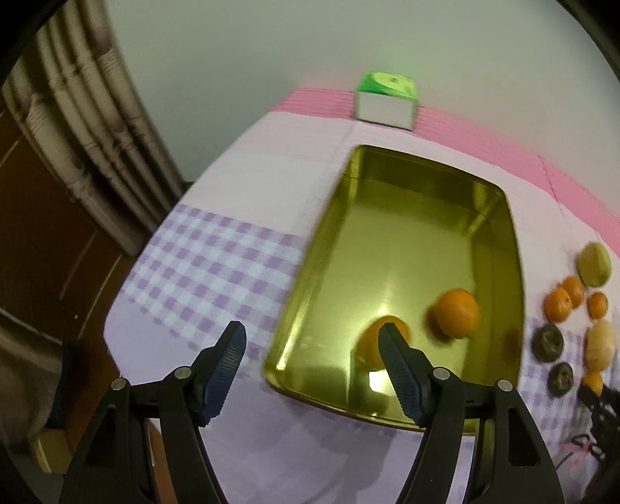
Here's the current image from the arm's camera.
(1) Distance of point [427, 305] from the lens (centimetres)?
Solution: 18.8
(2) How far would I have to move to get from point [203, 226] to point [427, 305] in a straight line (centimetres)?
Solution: 24.4
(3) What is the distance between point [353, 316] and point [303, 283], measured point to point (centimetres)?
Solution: 5.4
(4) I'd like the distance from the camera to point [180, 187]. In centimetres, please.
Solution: 96.2
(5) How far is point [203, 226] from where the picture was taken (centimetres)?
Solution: 25.0
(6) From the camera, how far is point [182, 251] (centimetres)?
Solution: 23.6
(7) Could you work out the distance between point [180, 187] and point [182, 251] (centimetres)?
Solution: 92.8
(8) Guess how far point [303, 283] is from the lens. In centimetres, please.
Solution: 17.1
